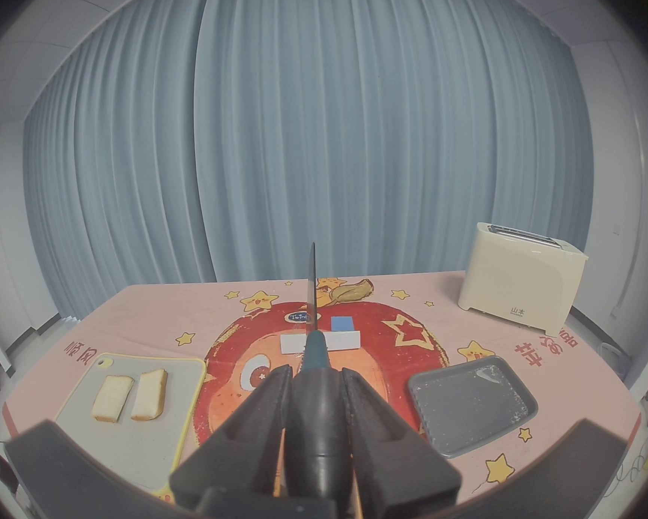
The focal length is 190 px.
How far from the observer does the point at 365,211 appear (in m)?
0.90

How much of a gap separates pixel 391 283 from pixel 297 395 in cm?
42.6

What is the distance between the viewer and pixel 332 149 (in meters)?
0.81

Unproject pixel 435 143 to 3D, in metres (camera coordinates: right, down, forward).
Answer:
(0.535, -0.558, 0.780)

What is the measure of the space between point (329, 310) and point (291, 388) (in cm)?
29.7

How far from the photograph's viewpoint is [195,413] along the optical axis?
6.37 inches

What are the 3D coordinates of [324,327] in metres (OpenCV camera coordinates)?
(0.000, 0.116, 0.321)

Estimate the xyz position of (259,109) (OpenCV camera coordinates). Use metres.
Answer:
(-0.291, -0.700, 0.744)

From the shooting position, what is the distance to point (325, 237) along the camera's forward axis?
950 millimetres

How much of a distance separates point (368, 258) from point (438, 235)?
0.40 metres

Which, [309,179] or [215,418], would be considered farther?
[309,179]

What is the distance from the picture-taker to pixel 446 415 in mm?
152

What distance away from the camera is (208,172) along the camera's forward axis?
800 mm

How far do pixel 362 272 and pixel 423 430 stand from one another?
2.889 feet

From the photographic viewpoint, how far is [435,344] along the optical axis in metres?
0.26

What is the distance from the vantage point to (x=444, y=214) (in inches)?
35.53

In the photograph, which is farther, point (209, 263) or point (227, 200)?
point (209, 263)

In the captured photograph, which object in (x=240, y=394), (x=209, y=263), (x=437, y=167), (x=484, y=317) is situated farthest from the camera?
(x=209, y=263)

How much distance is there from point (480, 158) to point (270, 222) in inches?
44.87

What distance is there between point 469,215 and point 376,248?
0.55m

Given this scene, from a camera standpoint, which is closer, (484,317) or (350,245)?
(484,317)

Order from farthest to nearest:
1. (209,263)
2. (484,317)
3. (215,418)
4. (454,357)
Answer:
(209,263) > (484,317) > (454,357) > (215,418)

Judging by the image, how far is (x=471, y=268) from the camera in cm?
31.3
